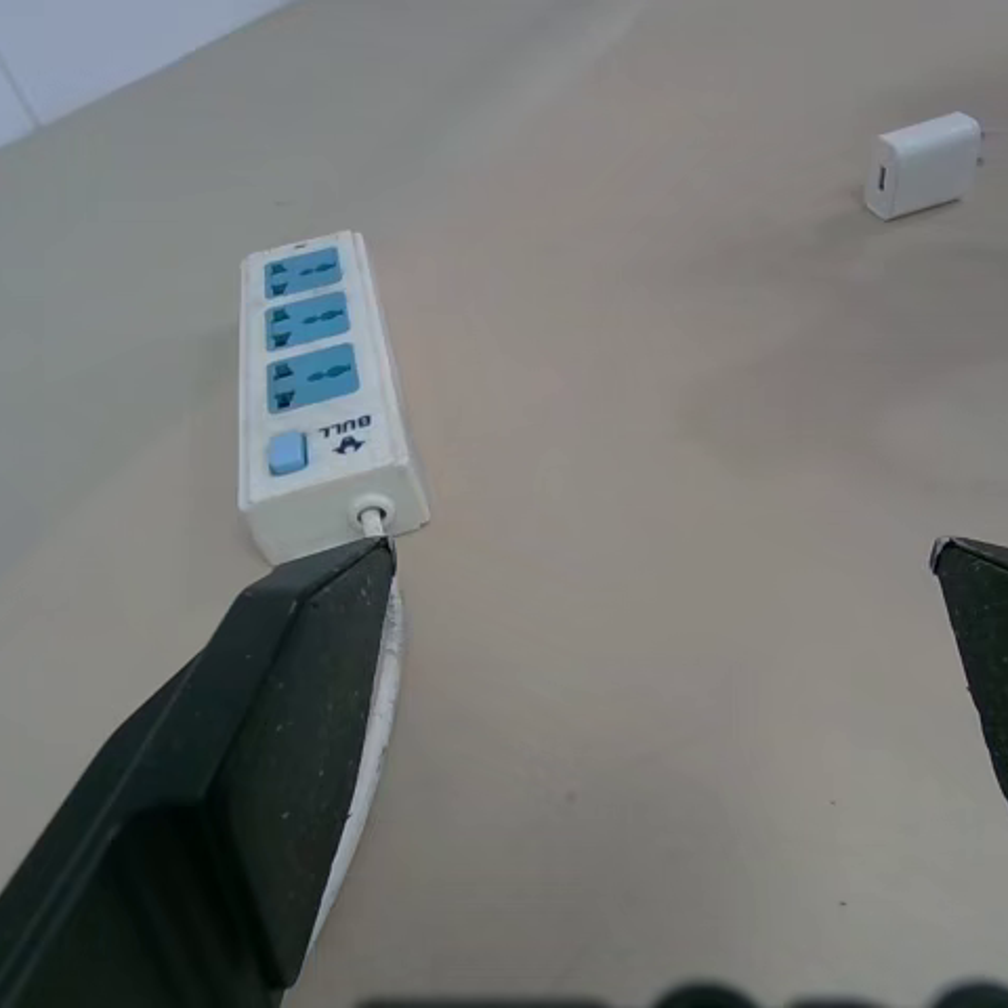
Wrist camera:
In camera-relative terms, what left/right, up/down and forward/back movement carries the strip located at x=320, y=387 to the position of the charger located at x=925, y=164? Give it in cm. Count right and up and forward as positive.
24, 11, 9
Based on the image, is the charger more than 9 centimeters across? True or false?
False.
